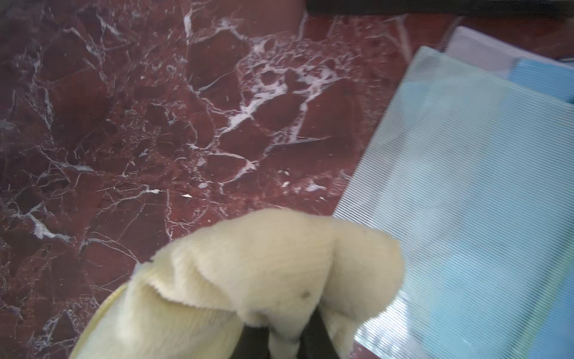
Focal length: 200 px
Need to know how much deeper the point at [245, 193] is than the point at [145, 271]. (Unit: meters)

0.201 m

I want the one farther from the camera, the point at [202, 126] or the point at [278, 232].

the point at [202, 126]

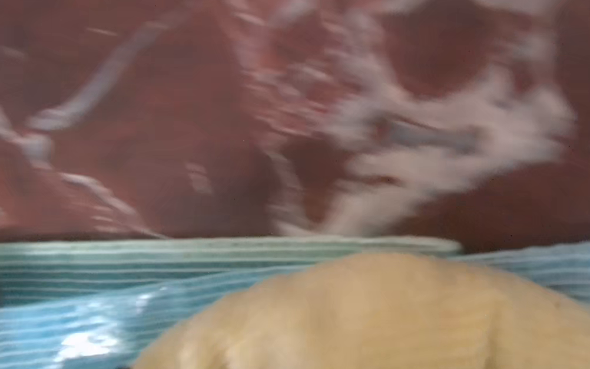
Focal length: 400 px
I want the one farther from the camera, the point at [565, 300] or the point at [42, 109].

the point at [42, 109]

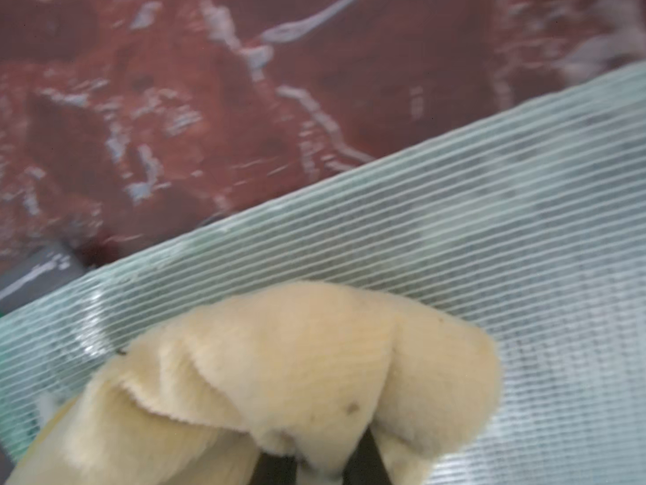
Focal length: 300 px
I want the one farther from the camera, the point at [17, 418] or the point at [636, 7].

the point at [17, 418]

